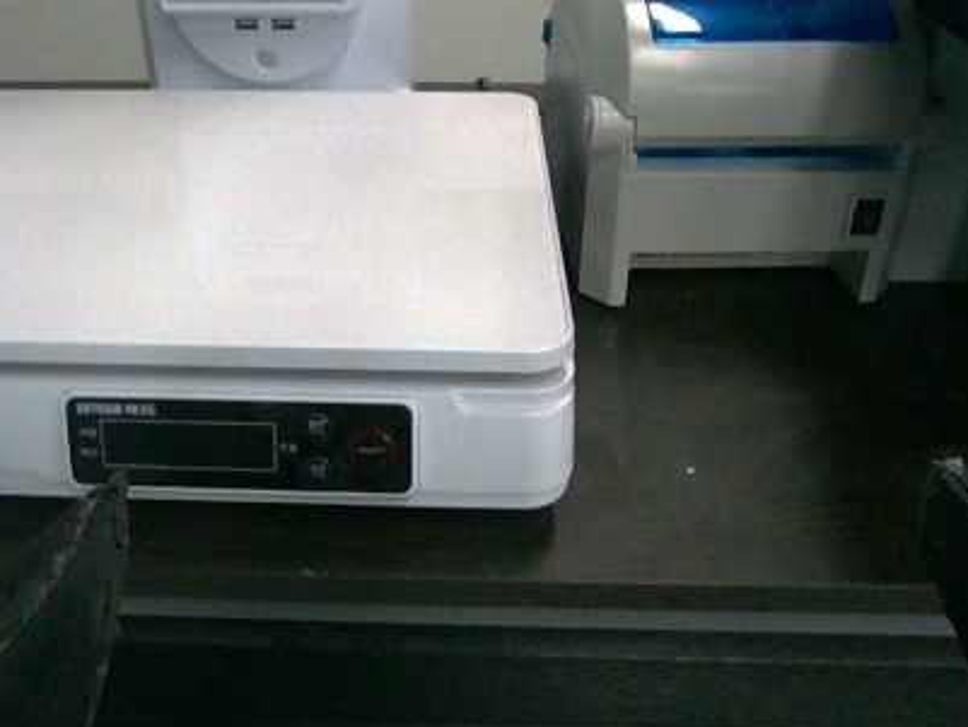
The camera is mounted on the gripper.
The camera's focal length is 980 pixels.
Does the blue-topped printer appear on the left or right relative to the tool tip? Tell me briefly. Hmm, right.
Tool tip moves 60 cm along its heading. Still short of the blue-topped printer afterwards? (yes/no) no
